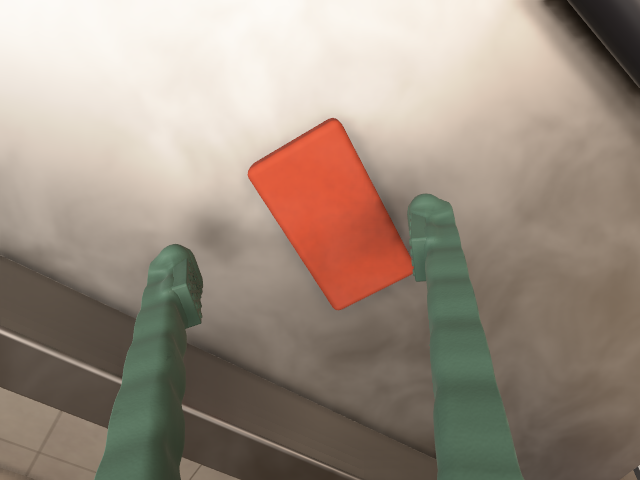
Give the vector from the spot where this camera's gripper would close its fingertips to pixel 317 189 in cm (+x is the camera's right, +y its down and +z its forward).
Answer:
(0.7, -2.5, 0.2)

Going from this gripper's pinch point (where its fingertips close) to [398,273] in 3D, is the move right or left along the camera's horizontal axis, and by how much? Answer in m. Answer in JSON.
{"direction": "right", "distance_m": 0.049}

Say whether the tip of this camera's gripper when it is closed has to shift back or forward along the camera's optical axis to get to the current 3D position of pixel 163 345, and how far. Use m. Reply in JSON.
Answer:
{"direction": "back", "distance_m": 0.069}

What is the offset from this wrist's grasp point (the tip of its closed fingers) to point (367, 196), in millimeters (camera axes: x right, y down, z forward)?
(31, -22, 5)

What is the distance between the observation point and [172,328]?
0.116 meters

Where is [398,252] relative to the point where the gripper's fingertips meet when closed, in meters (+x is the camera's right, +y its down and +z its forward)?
(0.048, 0.005, 0.017)

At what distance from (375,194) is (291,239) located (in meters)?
0.047

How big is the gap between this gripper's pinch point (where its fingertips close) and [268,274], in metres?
0.047

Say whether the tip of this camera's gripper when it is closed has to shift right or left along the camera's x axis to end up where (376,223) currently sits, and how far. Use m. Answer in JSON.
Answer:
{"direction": "right", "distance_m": 0.036}

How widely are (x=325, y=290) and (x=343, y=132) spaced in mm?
81

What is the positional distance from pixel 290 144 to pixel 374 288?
0.086 meters

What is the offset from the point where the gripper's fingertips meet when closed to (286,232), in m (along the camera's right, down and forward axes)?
(-0.008, -0.005, 0.011)

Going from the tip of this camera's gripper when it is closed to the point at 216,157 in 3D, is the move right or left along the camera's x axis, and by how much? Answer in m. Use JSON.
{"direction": "left", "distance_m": 0.043}

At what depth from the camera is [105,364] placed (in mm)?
181

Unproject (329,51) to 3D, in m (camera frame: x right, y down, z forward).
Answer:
(0.004, -0.086, 0.170)

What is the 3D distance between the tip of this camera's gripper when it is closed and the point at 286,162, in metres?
0.037

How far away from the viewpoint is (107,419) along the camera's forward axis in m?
0.188

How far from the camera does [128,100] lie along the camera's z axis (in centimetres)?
17.4

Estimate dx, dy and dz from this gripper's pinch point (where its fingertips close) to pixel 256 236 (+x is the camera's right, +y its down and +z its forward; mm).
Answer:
(-26, -3, 29)

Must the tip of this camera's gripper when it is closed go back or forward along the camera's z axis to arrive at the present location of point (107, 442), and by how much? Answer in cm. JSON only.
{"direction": "back", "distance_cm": 9.6}
